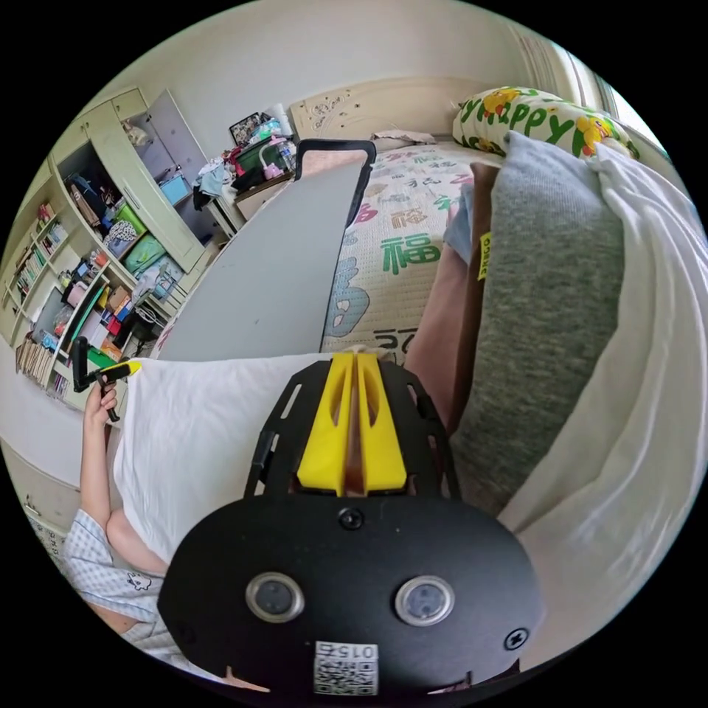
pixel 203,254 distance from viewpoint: 179.1 centimeters
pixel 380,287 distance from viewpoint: 27.4 centimeters
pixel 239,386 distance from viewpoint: 23.5 centimeters
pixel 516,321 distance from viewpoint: 7.1 centimeters
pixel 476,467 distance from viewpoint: 8.3 centimeters
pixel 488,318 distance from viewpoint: 8.5 centimeters
